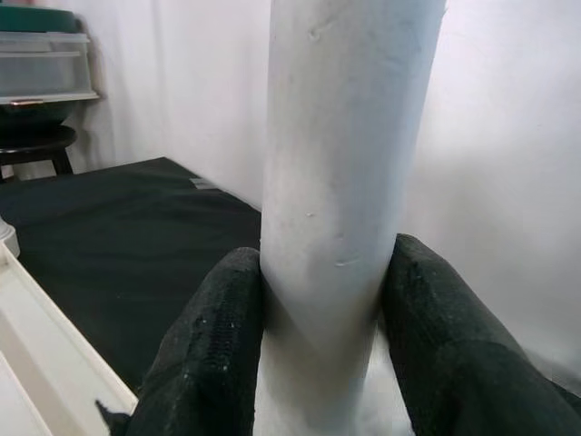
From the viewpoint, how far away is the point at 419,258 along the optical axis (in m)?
0.076

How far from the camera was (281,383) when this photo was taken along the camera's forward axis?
8.7 centimetres

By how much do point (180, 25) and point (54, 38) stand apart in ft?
1.209

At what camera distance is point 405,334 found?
0.068 meters

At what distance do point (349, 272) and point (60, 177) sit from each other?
0.940 m

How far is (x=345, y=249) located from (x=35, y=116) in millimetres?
1175

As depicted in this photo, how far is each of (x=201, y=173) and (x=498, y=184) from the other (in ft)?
2.287

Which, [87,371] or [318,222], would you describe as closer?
[318,222]

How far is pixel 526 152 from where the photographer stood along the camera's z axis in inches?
16.64

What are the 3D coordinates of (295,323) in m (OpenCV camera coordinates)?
(0.001, 0.022, 0.079)

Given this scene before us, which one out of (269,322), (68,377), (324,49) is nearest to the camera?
(324,49)

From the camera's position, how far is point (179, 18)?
0.834m

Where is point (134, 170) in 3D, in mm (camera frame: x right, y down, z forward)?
(-365, -121, 857)

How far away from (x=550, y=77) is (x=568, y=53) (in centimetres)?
2.6

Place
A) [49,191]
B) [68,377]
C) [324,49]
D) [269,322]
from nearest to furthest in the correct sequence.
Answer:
[324,49] < [269,322] < [68,377] < [49,191]

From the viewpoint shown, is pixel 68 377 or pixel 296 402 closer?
pixel 296 402

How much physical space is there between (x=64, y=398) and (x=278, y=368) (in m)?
0.328

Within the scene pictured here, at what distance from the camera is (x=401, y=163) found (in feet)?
0.217

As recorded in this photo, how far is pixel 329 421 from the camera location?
0.093 meters

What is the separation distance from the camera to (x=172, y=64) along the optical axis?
0.897m

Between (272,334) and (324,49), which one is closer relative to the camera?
(324,49)

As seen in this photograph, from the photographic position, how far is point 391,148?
0.064 metres

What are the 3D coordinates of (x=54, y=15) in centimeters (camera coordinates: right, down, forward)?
(-59.9, -52.5, 92.1)
